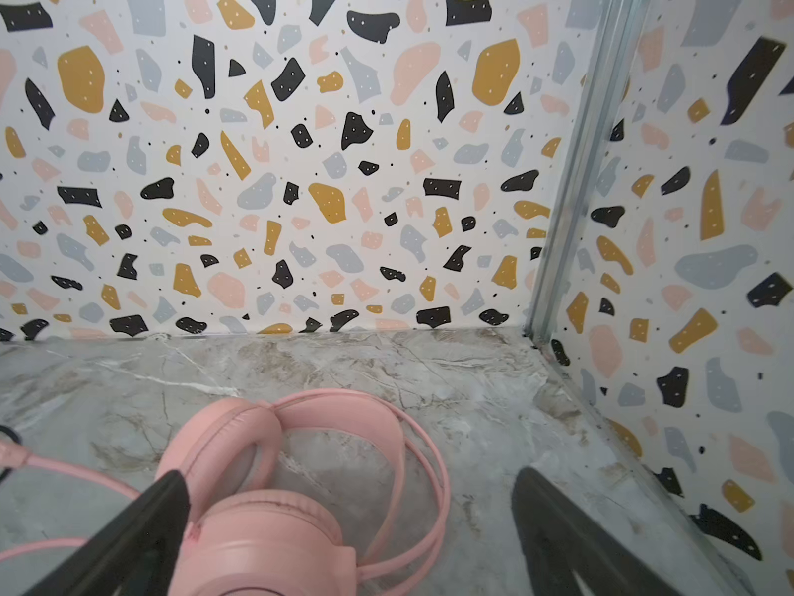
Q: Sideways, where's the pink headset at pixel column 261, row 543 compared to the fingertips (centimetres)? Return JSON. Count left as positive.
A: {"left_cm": 4.7}
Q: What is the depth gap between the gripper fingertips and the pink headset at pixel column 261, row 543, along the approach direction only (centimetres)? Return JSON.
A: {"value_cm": 4.3}
